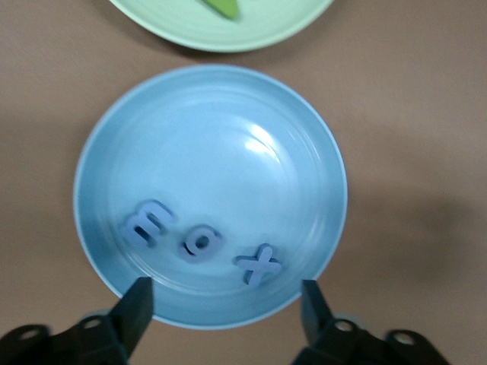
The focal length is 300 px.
sideways + vertical offset from gripper axis to the blue plate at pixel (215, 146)
Measure in millimetres.

Move 13 mm to the left and 87 mm up.

How deep is the blue plate relative to the fingertips, in the gripper's pointing direction? Measure in millimetres.

69 mm ahead.

